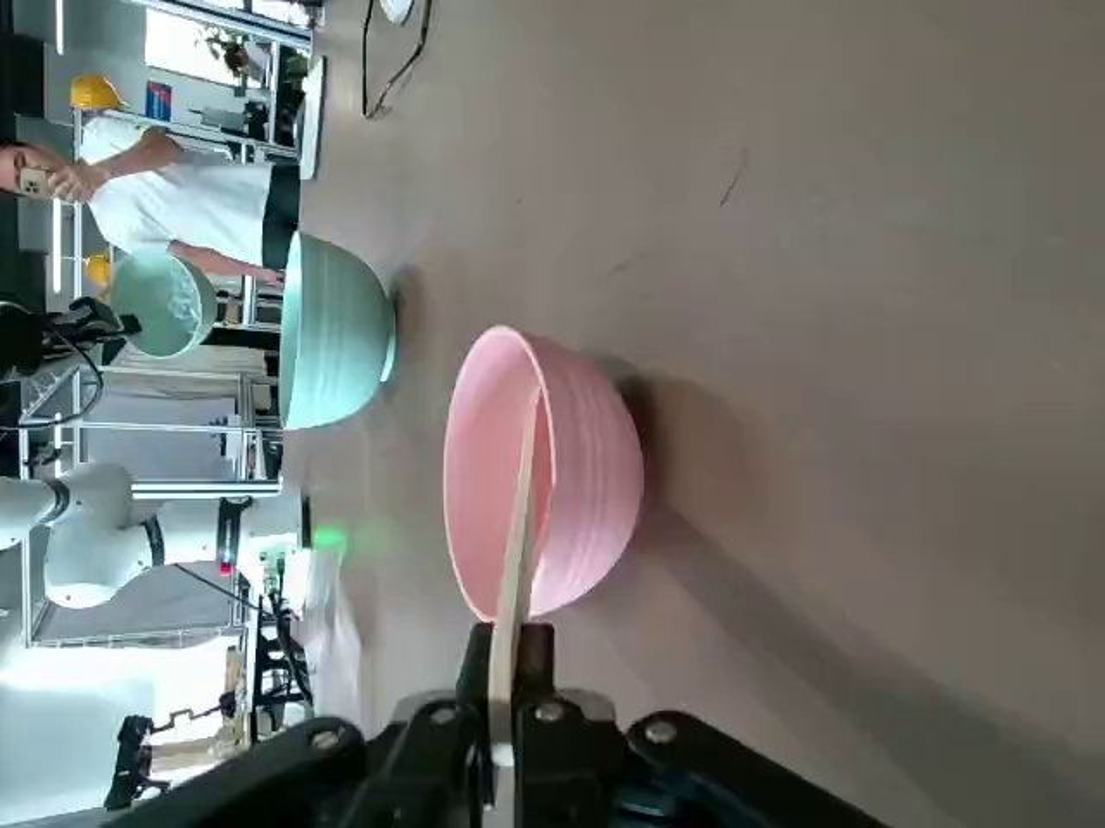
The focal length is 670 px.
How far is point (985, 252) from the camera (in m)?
0.154
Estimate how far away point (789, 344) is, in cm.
20.6
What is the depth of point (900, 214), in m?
0.174
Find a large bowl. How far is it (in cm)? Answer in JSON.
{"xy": [339, 314], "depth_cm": 60.3}
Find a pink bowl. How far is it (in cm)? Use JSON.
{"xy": [589, 466], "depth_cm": 23.0}
